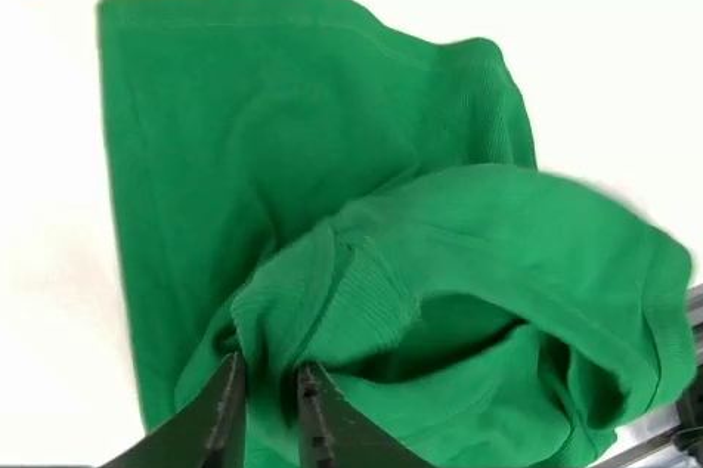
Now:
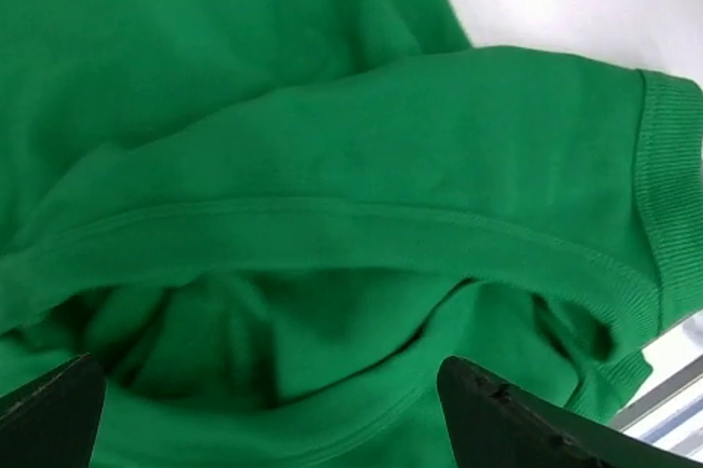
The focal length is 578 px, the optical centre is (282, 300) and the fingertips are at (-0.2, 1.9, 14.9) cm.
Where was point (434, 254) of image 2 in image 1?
[538, 311]
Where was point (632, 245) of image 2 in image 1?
[644, 344]
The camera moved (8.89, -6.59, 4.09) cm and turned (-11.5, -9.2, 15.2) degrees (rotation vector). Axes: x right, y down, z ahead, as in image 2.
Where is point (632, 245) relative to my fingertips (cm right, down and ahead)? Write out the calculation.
Same point in image 1: (644, 344)
Lens distortion: small
Without the rotation = (644, 344) rotated by (11.5, 9.2, -15.2) degrees = (781, 101)
Parallax in x = 781 − 632 = 149 px
Pixels from centre = 781 − 282 = 499 px
Depth = (focal length × move right − pixels from centre × move ahead) ÷ parallax = (578 × 8.89 − 499 × 4.09) ÷ 149 = (5138.42 − 2040.91) ÷ 149 = 3097.51 ÷ 149 = 20.8 cm
Right of the camera ≈ 12.8 cm
Down from the camera ≈ -2.0 cm
From the fingertips = (right, down, depth) − fingertips = (12.8, -2.0, 20.8) − (-0.2, 1.9, 14.9) = (13.0, -3.9, 5.9) cm
Would closing now pinch that exact spot? no
